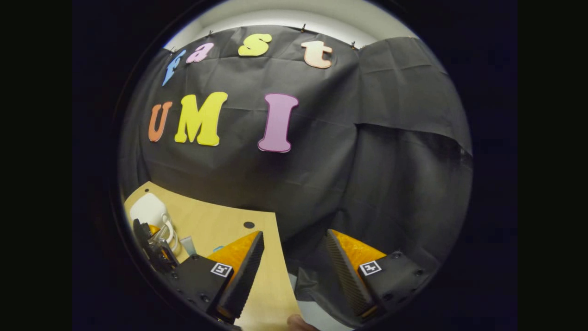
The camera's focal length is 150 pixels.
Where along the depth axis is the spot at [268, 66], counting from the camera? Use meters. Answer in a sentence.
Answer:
The spot at [268, 66] lies at roughly 0.645 m from the camera.
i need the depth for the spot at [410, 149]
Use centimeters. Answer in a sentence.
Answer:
The camera is separated from the spot at [410, 149] by 55.2 cm.
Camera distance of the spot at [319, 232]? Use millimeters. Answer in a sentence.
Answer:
The spot at [319, 232] lies at roughly 957 mm from the camera.
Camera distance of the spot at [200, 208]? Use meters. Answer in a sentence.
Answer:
Measured from the camera, the spot at [200, 208] is 0.688 m away.
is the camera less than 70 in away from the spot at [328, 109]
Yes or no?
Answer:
yes
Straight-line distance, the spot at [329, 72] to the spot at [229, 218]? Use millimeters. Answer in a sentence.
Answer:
A straight line from the spot at [329, 72] to the spot at [229, 218] would be 1068 mm long.
